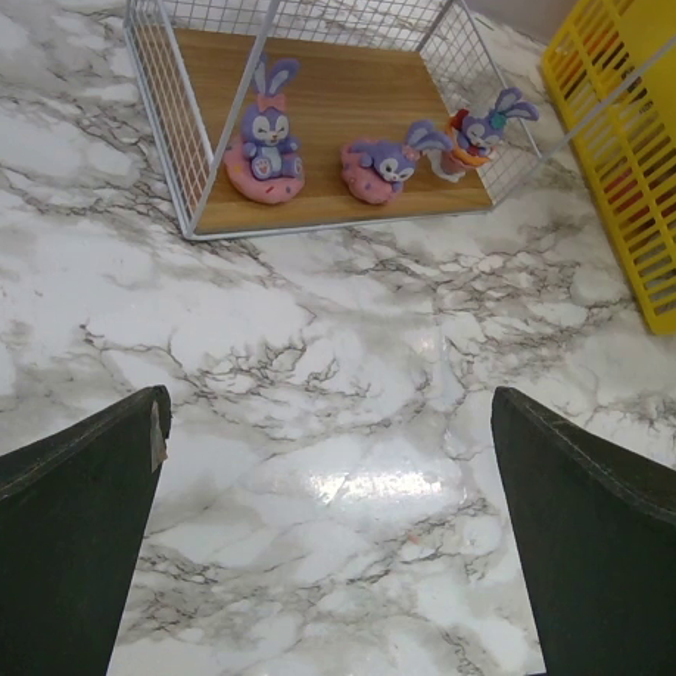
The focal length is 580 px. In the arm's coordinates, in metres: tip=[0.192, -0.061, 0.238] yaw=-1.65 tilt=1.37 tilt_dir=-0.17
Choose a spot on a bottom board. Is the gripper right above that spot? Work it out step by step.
Bottom board: at (351, 93)
Going straight down, the gripper lands at: (179, 525)
Offset right in the picture ~ 0.096 m
Offset up in the picture ~ 0.377 m
Picture right, in the arm's axes = (cos(yaw), sin(yaw)) = (cos(-1.65), sin(-1.65)) = (-0.079, -0.997)
Picture up, in the arm's axes = (-sin(yaw), cos(yaw)) = (0.997, -0.079)
Move = offset right * picture right + offset up * picture up = 0.096 * (-0.079, -0.997) + 0.377 * (0.997, -0.079) = (0.368, -0.125) m
Goal = tip + move = (0.192, -0.061) + (0.368, -0.125) = (0.560, -0.186) m
Distance to move = sqrt(0.368**2 + (-0.125)**2) = 0.389 m
Lined up (within 0.02 m)? 0.389 >= 0.02, so no
